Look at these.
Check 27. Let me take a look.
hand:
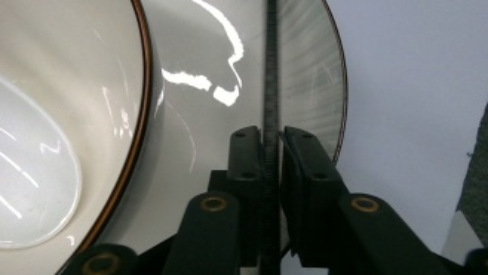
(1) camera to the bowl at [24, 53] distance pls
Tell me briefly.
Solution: Roughly 4.6 inches from the viewpoint.
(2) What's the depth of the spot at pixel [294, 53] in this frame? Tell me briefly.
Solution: About 4.8 inches.
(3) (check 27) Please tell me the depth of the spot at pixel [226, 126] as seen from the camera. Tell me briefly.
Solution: Somewhere near 5.4 inches.
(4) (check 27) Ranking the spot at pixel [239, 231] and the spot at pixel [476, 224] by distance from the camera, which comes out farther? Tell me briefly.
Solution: The spot at pixel [476, 224], by depth.
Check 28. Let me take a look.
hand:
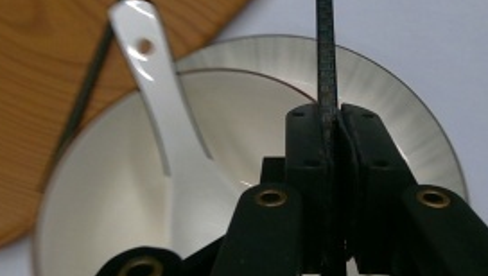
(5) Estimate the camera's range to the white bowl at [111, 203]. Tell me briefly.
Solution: About 6.8 inches from the camera.
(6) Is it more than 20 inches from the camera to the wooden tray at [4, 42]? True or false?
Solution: False.
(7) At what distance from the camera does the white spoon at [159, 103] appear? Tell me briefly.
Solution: Looks like 6.1 inches.
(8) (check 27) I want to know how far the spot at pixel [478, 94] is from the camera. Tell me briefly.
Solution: Estimated at 5.9 inches.
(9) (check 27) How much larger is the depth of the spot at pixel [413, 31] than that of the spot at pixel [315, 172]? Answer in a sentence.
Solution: I'd say 3.1 inches.
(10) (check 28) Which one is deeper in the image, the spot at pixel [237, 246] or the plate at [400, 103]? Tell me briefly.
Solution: Looks like the plate at [400, 103].
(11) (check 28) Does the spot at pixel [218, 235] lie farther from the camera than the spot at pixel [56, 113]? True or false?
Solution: False.
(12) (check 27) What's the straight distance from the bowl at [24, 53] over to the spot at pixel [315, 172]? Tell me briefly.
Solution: Around 4.4 inches.
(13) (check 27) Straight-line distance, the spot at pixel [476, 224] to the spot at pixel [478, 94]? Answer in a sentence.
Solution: My estimate is 30.1 inches.
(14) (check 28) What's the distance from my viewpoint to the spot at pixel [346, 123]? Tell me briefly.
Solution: Looks like 3.9 inches.
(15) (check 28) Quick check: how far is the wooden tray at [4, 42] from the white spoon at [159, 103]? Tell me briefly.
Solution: Around 6.2 inches.
